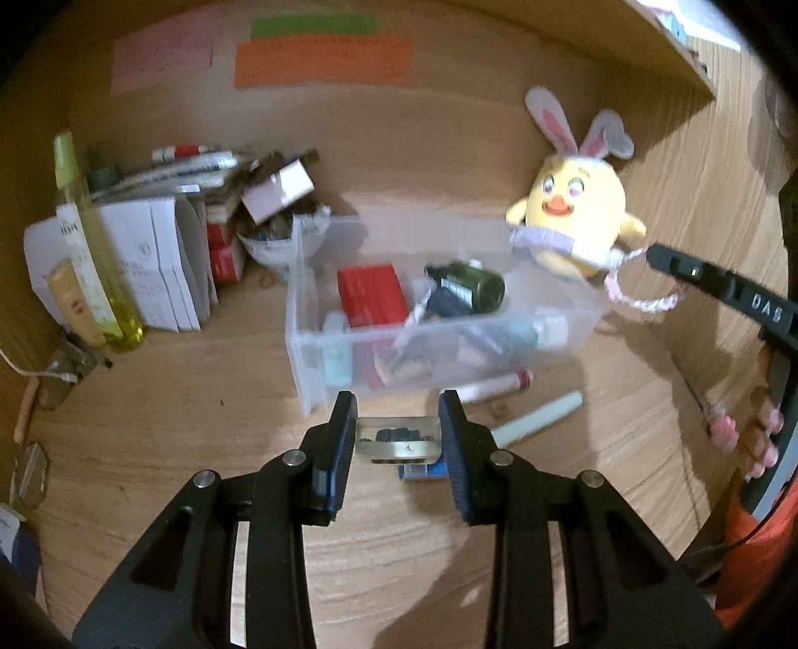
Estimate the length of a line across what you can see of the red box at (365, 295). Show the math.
Physical size: about 5.7 cm
Edges: (340, 298), (403, 292)
Size in pixels = sqrt((403 - 340)^2 + (298 - 292)^2) = 63 px
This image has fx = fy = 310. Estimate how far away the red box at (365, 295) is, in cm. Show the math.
Distance from the camera = focal length * physical size / size in pixels = 310 * 5.7 / 63 = 28.0 cm
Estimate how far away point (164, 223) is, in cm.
17.8
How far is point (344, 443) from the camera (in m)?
0.091
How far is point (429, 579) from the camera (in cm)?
13.0
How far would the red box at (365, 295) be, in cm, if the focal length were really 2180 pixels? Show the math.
Distance from the camera = focal length * physical size / size in pixels = 2180 * 5.7 / 63 = 197.2 cm
